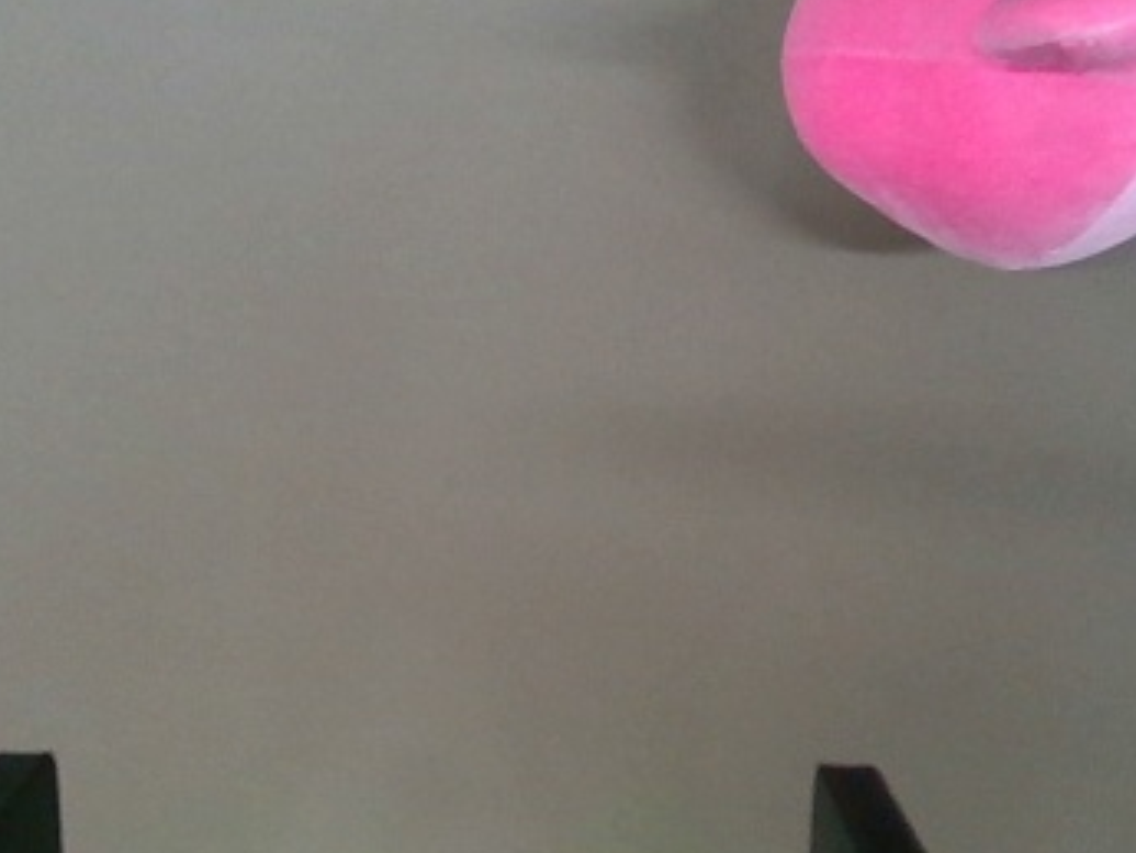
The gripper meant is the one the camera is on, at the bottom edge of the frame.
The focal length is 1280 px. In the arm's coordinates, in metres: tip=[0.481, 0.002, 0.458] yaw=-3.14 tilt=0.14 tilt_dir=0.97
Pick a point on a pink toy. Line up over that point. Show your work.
Pink toy: pixel (1028, 60)
Where the gripper would land: (568, 307)
Offset right in the picture ~ 0.160 m
Offset up in the picture ~ 0.105 m
Picture right, in the arm's axes = (cos(yaw), sin(yaw)) = (cos(-3.14), sin(-3.14)) = (-1.000, -0.002)
Picture up, in the arm's axes = (-sin(yaw), cos(yaw)) = (0.002, -1.000)
Move = offset right * picture right + offset up * picture up = 0.160 * (-1.000, -0.002) + 0.105 * (0.002, -1.000) = (-0.160, -0.105) m
Goal = tip + move = (0.481, 0.002) + (-0.160, -0.105) = (0.321, -0.103) m
Distance to move = sqrt((-0.160)**2 + (-0.105)**2) = 0.191 m
Already lined up (within 0.02 m)? 0.191 >= 0.02, so no
